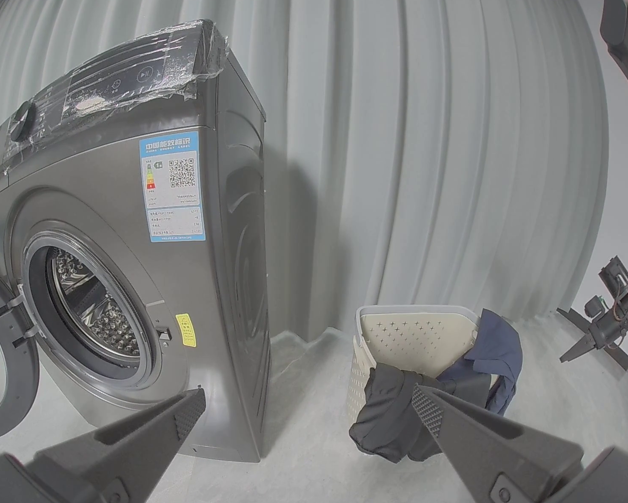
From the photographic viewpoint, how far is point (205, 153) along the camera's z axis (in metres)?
0.195

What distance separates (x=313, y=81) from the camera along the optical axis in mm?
616

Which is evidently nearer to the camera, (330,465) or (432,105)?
(330,465)

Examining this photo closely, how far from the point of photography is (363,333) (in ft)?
1.956

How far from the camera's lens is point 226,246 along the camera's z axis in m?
0.253

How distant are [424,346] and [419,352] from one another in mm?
28

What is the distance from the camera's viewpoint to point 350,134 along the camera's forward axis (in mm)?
745

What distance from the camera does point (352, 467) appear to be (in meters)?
0.418

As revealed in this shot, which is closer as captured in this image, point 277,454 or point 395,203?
point 277,454

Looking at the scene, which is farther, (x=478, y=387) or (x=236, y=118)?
(x=478, y=387)

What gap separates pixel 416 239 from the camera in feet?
2.660

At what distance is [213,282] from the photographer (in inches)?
9.23

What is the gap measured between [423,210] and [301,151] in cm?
48.0

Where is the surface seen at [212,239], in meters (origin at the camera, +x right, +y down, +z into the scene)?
(-0.108, -0.015, 0.223)

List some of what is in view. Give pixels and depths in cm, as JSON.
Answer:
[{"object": "washing machine", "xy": [150, 235], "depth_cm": 21.0}]

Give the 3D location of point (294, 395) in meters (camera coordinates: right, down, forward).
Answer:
(-0.065, 0.488, 0.650)

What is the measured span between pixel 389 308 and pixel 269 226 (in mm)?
471

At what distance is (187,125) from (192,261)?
140 mm
